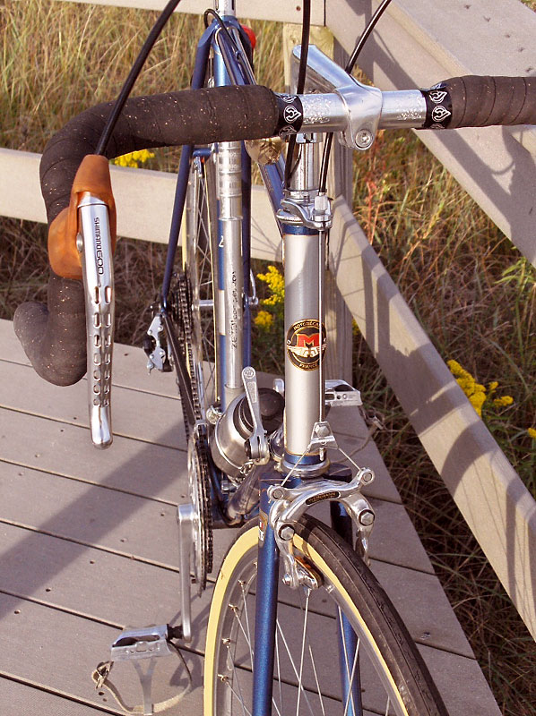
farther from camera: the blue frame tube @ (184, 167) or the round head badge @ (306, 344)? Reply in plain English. I think the blue frame tube.
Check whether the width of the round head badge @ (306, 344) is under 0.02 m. no
